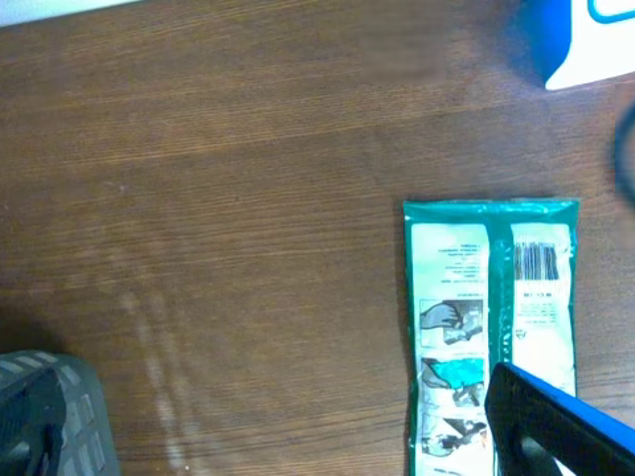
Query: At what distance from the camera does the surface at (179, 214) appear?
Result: 37.5 cm
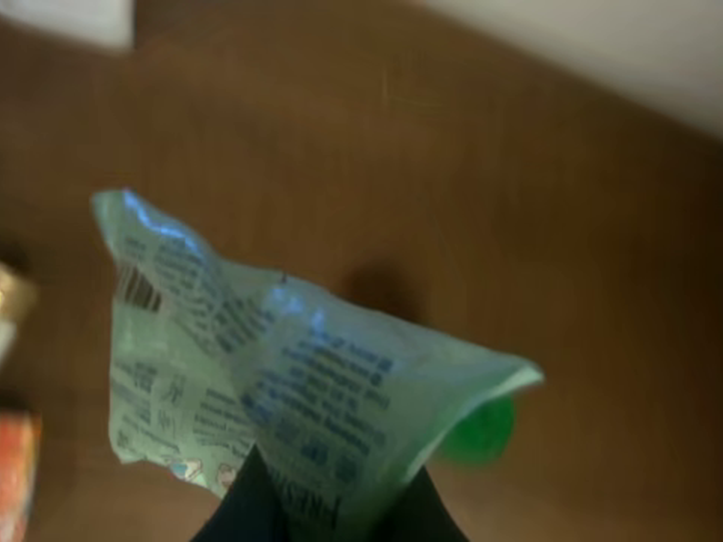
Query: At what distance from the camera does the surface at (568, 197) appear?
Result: 48.1 cm
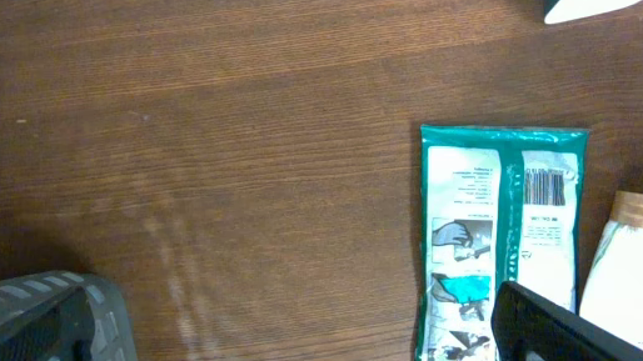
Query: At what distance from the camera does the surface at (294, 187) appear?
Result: 37.6 cm
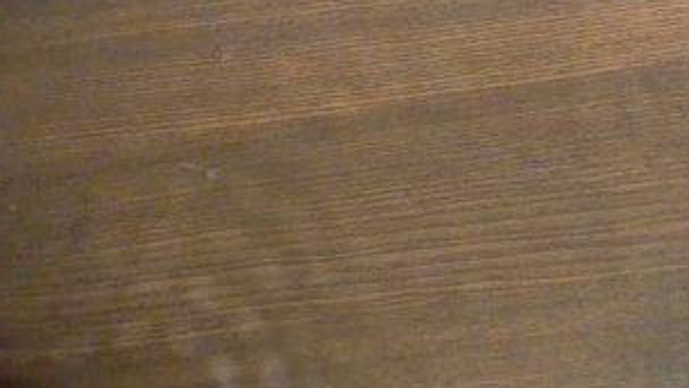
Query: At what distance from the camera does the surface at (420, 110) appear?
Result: 38.7 cm
